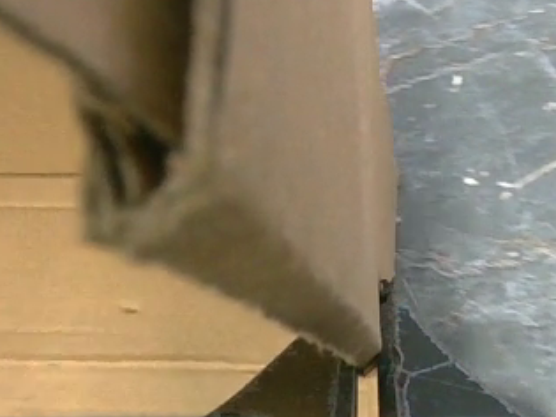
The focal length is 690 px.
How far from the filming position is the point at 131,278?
22.3cm

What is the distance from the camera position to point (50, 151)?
0.761ft

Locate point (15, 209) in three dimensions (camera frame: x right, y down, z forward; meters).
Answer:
(-0.084, 0.000, 0.237)

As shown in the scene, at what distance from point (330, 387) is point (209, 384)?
13.5 centimetres

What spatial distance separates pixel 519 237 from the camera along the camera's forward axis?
0.649 ft

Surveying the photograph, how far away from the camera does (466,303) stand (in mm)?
198

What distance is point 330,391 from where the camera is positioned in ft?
0.283

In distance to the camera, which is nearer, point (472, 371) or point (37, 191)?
point (472, 371)

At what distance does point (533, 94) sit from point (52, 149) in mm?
153

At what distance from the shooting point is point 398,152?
0.211m

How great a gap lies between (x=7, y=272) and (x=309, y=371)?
168 millimetres

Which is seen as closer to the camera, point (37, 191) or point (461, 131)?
point (461, 131)

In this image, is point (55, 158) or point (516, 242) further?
point (55, 158)

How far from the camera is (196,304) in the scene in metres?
0.217

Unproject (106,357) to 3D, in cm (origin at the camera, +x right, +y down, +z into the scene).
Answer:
(-5.3, 4.7, 22.4)

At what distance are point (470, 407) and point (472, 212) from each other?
0.131 meters

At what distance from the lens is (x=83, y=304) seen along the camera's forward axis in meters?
0.227

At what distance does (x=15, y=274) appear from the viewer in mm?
234

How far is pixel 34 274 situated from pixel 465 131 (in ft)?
0.472

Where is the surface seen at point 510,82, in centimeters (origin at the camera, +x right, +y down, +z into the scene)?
(7.3, -4.0, 20.8)
